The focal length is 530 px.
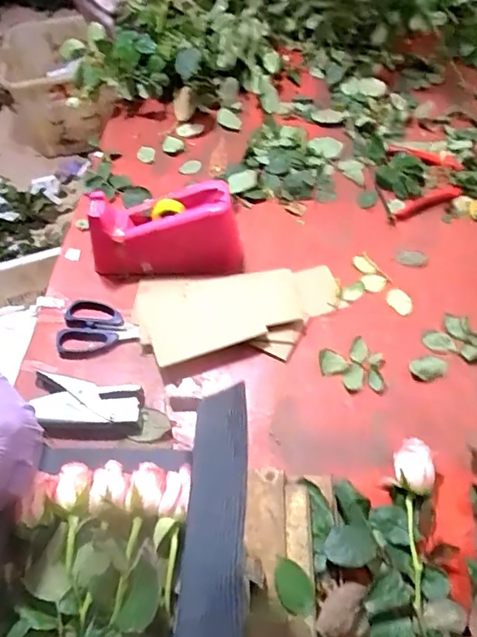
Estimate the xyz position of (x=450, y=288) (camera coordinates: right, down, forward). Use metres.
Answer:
(0.281, -0.039, 0.703)

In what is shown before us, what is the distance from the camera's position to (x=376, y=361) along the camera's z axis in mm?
631

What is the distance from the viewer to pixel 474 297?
27.39 inches

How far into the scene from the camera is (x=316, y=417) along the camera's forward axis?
0.603 metres

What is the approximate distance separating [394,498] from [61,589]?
0.325m

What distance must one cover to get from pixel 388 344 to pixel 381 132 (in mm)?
409

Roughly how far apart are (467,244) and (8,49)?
6.718 ft

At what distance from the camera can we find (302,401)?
0.617 metres

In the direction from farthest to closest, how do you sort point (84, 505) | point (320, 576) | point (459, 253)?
point (459, 253), point (320, 576), point (84, 505)

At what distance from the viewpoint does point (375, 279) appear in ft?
2.356

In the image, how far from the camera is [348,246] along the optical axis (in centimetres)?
75.1

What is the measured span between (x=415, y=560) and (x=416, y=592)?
2.8 centimetres

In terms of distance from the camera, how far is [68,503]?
0.440 metres

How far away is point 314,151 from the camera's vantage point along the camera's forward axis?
857 mm

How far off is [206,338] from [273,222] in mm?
224

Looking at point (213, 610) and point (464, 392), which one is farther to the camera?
point (464, 392)

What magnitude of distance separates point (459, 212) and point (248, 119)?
0.384 meters

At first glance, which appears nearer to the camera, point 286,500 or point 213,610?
point 213,610

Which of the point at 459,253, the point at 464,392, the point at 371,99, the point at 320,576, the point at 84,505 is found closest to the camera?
the point at 84,505

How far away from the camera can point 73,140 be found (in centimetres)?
200.3

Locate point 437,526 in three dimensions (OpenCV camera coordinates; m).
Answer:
(0.205, 0.214, 0.549)

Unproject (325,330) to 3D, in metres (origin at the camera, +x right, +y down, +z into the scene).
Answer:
(0.109, 0.015, 0.666)
